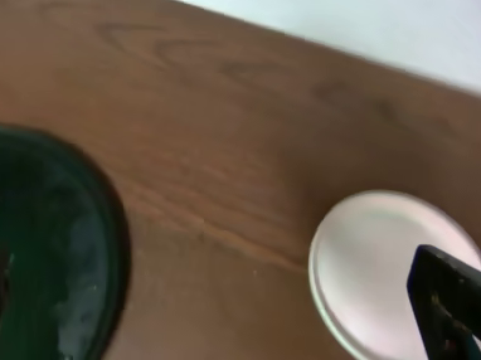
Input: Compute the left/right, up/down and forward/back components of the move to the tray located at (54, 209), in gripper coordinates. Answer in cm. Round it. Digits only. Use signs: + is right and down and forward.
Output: [-17, 20, 31]
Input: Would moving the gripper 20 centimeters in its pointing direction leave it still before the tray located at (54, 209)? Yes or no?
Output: Yes
